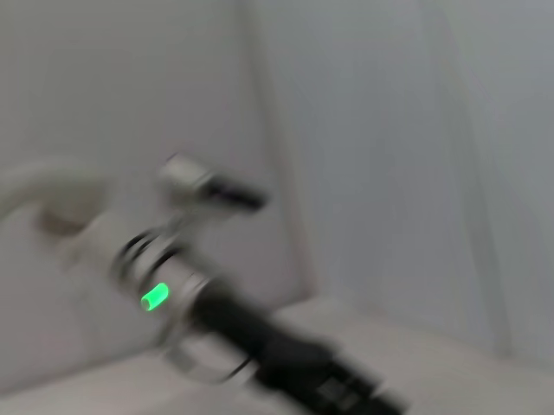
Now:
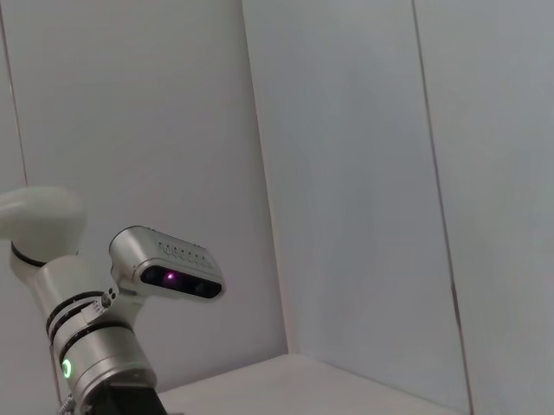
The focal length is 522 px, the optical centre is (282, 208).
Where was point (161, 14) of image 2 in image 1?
out of view
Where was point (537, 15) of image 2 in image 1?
out of view
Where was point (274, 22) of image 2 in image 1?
out of view
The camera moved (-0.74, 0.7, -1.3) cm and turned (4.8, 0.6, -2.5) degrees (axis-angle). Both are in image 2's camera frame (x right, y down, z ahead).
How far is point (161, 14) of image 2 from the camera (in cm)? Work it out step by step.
Match in image 1: out of view, so can't triangulate
Depth by eye ~ 76.3 cm
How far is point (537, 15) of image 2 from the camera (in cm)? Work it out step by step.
Match in image 1: out of view, so can't triangulate
Depth by eye ~ 42.3 cm
